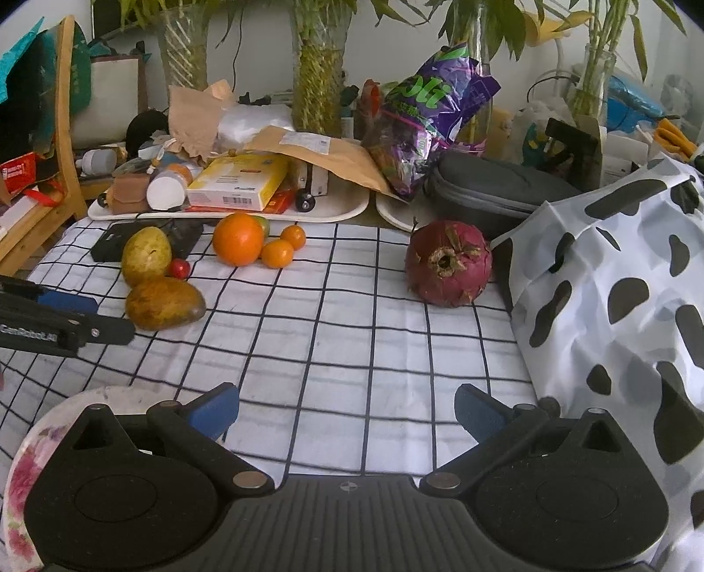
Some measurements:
Which is the more distant of point x=218, y=114 and point x=468, y=250?
A: point x=468, y=250
B: point x=218, y=114
=> B
In the actual world, point x=218, y=114 is how far from point x=468, y=250?
A: 42 cm
B: 81 cm
=> A
how far away is point x=250, y=454 from the camera in this shot
A: 13 cm
B: 19 cm
=> B
closer to camera: point x=224, y=422 or point x=247, y=233?
A: point x=224, y=422
B: point x=247, y=233
=> A
